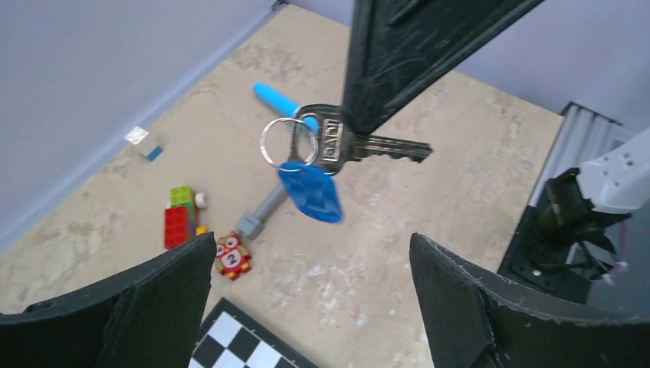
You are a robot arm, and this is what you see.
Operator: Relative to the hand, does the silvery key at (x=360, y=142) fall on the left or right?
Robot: right
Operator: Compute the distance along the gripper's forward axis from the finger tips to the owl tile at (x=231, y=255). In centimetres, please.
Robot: 18.8
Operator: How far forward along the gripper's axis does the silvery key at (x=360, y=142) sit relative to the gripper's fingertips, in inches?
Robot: 0.4
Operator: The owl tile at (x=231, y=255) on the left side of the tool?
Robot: yes
